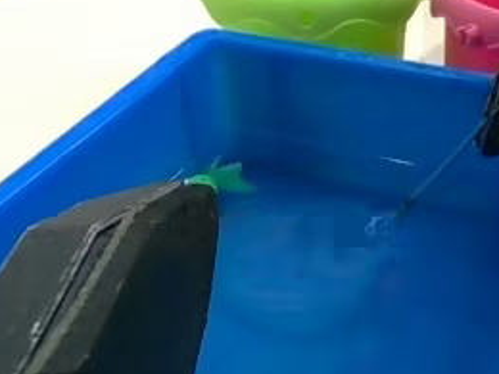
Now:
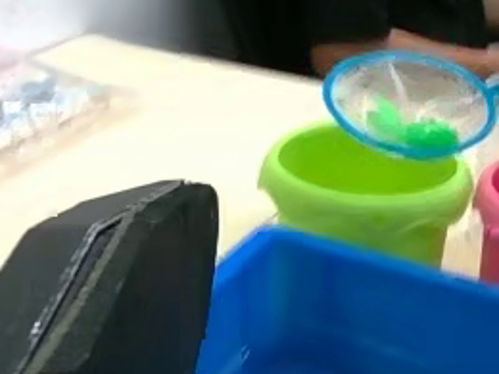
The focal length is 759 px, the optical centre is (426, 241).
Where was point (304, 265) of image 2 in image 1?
[251, 69]
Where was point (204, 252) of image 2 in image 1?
on the gripper
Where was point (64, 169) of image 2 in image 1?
out of view
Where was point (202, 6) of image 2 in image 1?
out of view
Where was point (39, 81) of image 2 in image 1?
out of view
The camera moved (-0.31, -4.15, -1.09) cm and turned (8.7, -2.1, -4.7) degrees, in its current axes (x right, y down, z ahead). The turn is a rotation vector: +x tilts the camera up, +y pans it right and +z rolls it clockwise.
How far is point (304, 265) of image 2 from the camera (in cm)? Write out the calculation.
In image 1: (251, 69)
Lens distortion: small
Without the rotation = (251, 69) rotated by (-8.7, 2.1, 4.7) degrees = (293, 176)
Shift in y = 176 − 265 = -89 px
Pixels from centre = 176 − 241 = -65 px
Depth = (focal length × move down − pixels from centre × move ahead) ÷ shift = (759 × (-4.15) − (-65) × (-1.09)) ÷ (-89) = (-3149.85 − 70.85) ÷ (-89) = -3220.7 ÷ (-89) = 36.2 cm
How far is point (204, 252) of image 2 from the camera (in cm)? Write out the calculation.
In image 1: it moves with the camera, so can't triangulate
Depth ≈ 9.4 cm
